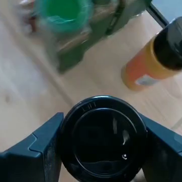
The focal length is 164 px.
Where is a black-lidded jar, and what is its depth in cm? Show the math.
Location: (101, 137)
Endpoints: (61, 138), (147, 138)
Apparent size = 147 - 61 = 86 px
Physical size ≈ 4.2 cm
Distance = focal length * physical size / apparent size = 164 * 4.2 / 86 = 8.0 cm
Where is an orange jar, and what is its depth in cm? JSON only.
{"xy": [156, 61], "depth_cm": 16.6}
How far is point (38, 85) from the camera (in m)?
0.277
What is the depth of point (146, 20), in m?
0.280
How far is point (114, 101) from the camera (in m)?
0.084
